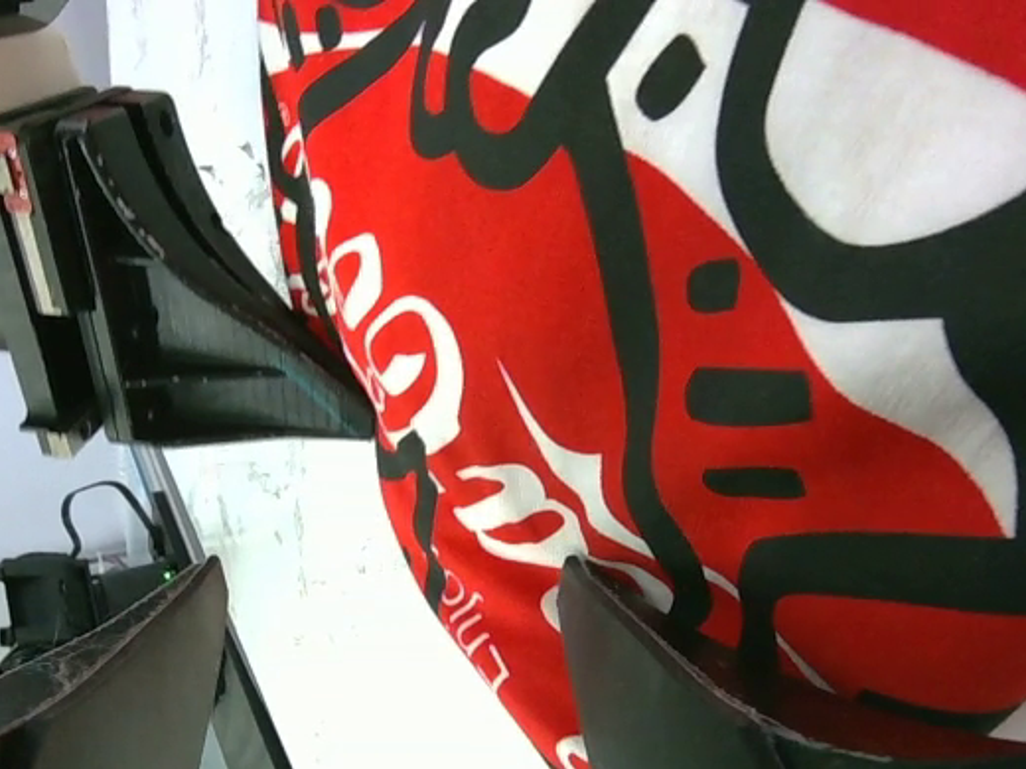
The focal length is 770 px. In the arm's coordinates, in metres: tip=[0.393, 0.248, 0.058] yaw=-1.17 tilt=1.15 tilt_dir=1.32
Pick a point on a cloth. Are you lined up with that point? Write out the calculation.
Cloth: at (667, 275)
Spot straight below the gripper: (503, 557)
Gap right in the image: about 0.037 m
Gap up in the image: about 0.058 m
Image right, in the arm's axes = (cos(yaw), sin(yaw)) = (cos(-1.17), sin(-1.17)) = (0.390, -0.921)
Image up, in the arm's axes = (-sin(yaw), cos(yaw)) = (0.921, 0.390)
Move = gap right * image right + gap up * image up = 0.037 * (0.390, -0.921) + 0.058 * (0.921, 0.390) = (0.068, -0.011) m
Goal = tip + move = (0.393, 0.248) + (0.068, -0.011) = (0.461, 0.237) m
Distance to move = sqrt(0.068^2 + (-0.011)^2) = 0.069 m
Lined up (within 0.02 m)? 0.069 >= 0.02, so no
